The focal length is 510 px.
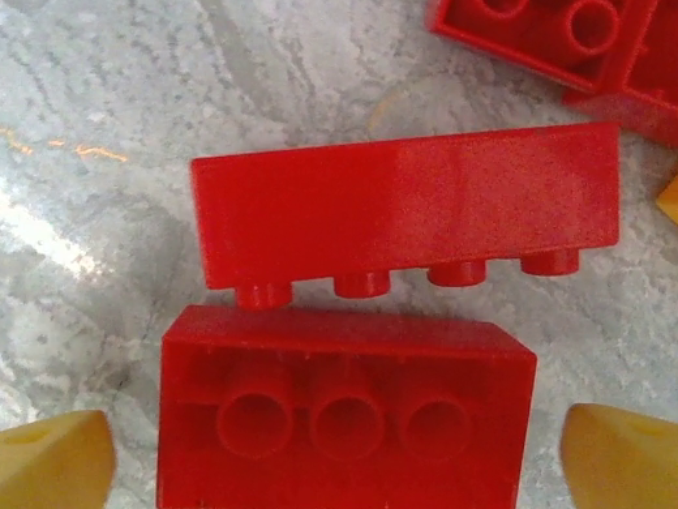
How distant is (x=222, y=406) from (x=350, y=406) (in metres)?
0.022

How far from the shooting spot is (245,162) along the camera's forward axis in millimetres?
72

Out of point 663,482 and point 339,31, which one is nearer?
point 663,482

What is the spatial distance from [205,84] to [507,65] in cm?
6.1

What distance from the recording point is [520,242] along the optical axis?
0.253 feet

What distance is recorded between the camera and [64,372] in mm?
105

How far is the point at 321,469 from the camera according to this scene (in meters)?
0.090

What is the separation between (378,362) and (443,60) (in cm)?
6.1

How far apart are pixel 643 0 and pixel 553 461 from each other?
9.7cm

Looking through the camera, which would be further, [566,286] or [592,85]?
[566,286]

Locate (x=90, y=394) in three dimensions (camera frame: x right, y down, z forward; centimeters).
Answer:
(-5.2, 2.9, 10.7)

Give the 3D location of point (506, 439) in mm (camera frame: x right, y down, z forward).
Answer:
(30, 33, 92)

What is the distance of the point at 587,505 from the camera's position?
0.087m

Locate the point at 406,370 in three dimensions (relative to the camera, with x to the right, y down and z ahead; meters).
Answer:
(0.012, 0.020, 0.091)

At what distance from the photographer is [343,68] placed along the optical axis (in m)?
0.101

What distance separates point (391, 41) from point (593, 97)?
0.129ft

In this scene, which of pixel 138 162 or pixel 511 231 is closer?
pixel 511 231

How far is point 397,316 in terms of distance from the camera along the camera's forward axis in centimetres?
10.7

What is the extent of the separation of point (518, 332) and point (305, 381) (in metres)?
0.051

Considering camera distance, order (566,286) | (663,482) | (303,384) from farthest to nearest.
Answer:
(566,286), (303,384), (663,482)

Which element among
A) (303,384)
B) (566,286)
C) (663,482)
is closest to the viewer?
(663,482)

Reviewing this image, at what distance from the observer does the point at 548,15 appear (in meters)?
0.084

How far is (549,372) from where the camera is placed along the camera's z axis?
11.6cm
